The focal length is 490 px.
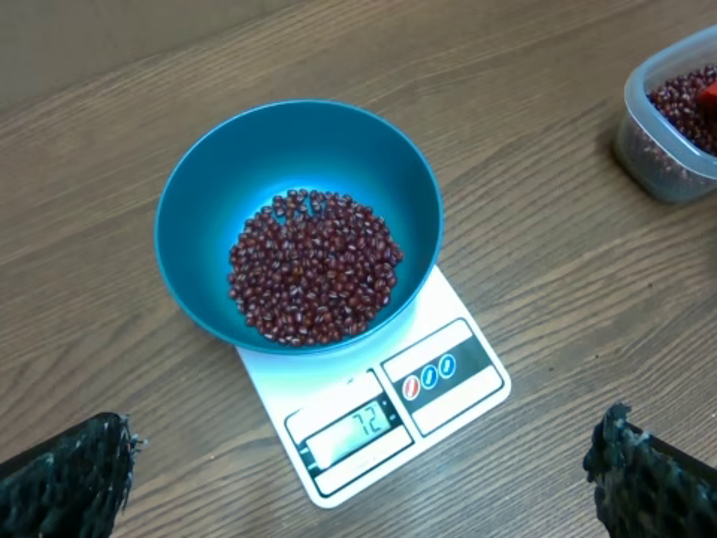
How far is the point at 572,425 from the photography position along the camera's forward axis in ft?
1.076

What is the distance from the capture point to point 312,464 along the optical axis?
0.307m

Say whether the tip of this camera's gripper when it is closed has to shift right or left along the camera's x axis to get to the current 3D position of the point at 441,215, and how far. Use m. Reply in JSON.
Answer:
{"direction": "right", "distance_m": 0.047}

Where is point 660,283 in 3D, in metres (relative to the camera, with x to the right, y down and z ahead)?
(0.234, 0.011, 0.369)

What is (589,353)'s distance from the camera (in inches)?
13.70

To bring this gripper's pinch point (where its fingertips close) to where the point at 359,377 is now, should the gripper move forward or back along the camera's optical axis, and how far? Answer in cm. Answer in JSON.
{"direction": "forward", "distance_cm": 22.8}

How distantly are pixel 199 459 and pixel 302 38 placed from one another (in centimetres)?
39.6

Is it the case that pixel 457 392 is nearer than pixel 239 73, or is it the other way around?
pixel 457 392

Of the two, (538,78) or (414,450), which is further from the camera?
(538,78)

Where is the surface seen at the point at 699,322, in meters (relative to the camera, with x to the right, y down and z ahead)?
(0.256, 0.040, 0.355)

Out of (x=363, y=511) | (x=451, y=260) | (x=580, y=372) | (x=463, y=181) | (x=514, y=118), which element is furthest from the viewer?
(x=514, y=118)

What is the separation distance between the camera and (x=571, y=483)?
31.3cm

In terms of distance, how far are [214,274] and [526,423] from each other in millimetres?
235

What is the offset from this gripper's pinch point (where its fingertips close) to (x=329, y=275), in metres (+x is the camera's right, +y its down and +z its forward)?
(-0.020, -0.029, 0.231)

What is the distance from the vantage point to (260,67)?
46.9cm

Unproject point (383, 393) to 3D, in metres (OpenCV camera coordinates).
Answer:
(0.016, 0.083, 0.321)

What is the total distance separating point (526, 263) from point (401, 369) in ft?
0.446

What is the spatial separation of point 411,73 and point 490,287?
22.7 cm

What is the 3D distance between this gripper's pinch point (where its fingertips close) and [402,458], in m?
0.233

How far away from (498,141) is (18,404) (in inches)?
16.83

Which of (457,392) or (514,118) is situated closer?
(457,392)

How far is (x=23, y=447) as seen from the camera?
1.086ft

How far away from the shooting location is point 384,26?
49.0cm

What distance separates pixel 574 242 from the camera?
385mm

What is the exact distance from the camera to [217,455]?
1.070 ft

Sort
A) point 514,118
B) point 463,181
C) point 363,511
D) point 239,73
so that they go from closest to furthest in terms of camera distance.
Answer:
point 363,511
point 463,181
point 514,118
point 239,73

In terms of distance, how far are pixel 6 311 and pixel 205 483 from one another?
0.207 metres
